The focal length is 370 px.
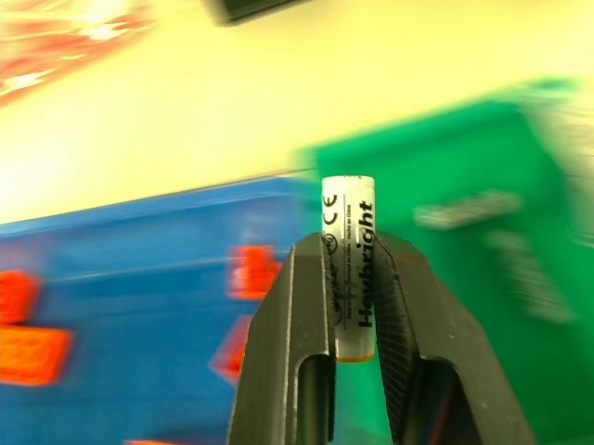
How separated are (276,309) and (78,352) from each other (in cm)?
21.1

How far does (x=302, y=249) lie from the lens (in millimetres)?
83

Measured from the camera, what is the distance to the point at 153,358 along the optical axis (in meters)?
0.207

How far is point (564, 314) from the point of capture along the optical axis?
0.170 meters

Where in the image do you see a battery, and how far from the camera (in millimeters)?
(348, 269), 88 millimeters

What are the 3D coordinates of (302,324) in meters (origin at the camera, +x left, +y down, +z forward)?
(-0.002, 0.017, 0.061)

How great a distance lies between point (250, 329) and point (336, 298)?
0.028m

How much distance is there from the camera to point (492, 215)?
19.5 cm

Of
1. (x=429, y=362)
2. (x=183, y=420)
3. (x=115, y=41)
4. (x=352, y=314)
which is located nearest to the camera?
(x=429, y=362)

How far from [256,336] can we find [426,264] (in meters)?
0.037

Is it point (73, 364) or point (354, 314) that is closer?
point (354, 314)

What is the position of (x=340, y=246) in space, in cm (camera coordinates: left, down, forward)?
(-1.2, 0.6, 8.9)

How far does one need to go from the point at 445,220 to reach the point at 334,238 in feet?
0.440

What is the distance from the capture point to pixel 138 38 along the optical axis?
347 millimetres

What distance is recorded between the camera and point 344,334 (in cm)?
8.7

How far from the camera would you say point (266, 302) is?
0.228 feet

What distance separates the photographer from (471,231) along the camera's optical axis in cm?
19.6

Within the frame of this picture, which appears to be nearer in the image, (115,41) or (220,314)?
(220,314)
